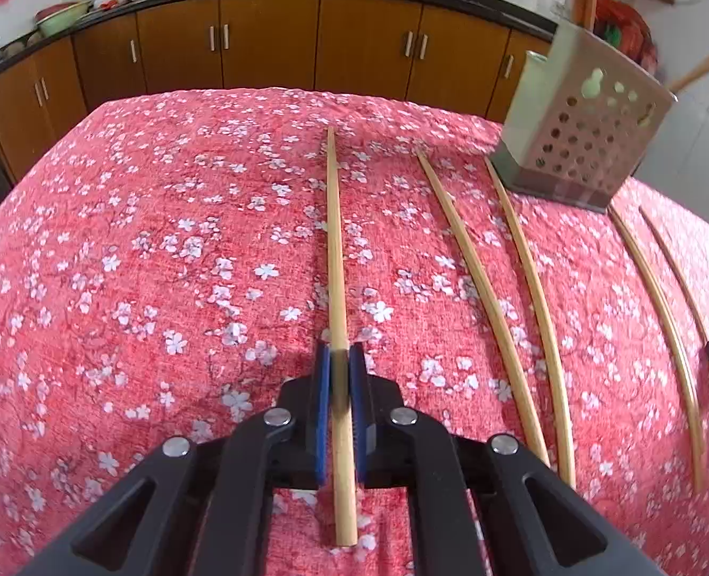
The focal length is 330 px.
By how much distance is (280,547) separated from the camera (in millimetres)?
86

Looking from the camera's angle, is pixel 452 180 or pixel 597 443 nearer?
pixel 597 443

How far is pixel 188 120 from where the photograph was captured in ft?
0.793

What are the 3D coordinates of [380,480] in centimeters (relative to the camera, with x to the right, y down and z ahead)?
(0.7, 4.7, 6.9)

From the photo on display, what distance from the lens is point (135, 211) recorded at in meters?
0.169

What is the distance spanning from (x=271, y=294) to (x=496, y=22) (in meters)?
1.418

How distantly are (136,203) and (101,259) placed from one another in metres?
0.048

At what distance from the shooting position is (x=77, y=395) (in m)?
0.100

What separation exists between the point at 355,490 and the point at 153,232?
0.549ft

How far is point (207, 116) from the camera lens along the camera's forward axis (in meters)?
0.250

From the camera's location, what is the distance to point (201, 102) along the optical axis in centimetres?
26.9

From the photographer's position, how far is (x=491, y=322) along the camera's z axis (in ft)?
0.502

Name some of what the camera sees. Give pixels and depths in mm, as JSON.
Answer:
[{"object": "perforated beige utensil holder", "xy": [585, 129], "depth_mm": 180}]

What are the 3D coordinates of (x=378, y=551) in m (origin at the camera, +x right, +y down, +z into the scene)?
(0.010, 0.095, 0.089)

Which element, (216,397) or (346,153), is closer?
(216,397)

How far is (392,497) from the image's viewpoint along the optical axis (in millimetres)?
103

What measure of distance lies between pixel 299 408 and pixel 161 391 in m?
0.070

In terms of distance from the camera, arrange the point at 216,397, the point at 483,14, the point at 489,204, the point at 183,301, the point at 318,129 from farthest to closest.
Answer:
1. the point at 483,14
2. the point at 318,129
3. the point at 489,204
4. the point at 183,301
5. the point at 216,397
